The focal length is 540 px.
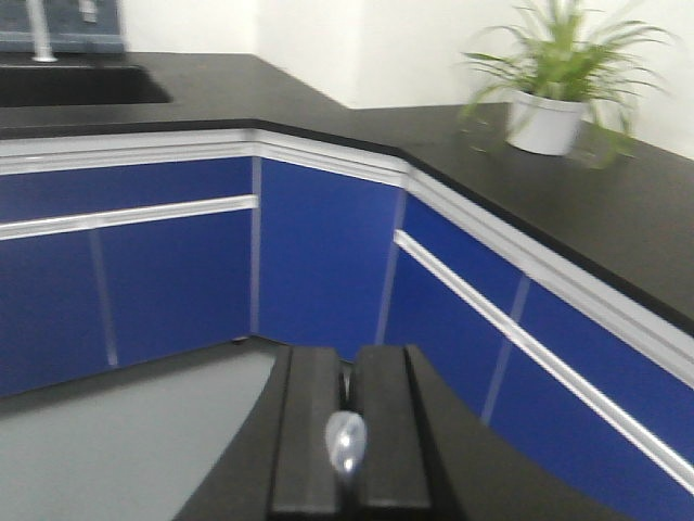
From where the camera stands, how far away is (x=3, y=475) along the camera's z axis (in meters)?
1.183

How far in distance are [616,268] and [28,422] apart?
1346mm

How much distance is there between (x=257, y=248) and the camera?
1.450 m

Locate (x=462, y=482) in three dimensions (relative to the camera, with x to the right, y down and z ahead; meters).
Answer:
(0.015, 0.031, 0.070)

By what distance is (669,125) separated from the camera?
1397 millimetres

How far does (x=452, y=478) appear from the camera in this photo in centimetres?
7.1

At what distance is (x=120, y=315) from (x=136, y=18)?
976 mm

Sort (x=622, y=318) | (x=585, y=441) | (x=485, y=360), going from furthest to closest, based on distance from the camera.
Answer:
1. (x=485, y=360)
2. (x=585, y=441)
3. (x=622, y=318)

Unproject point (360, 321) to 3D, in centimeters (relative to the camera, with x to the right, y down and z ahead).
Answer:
(3.9, 21.2, 145.5)

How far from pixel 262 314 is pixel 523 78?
3.041ft

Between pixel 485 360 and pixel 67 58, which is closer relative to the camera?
pixel 485 360

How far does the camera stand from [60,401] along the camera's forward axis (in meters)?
1.382

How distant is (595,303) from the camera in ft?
2.802

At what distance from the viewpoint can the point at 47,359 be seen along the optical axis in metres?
1.305

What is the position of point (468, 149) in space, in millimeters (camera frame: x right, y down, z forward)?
(285, -221, 1242)

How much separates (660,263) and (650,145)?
28.66 inches

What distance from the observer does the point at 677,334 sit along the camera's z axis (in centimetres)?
73.1

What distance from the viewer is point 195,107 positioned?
129.3 cm

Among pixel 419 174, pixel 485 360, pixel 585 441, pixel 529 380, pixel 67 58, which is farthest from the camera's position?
pixel 67 58

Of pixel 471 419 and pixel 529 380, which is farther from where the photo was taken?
pixel 529 380

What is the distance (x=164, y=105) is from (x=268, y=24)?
675 mm

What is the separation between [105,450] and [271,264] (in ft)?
1.953

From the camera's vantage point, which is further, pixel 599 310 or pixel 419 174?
pixel 419 174
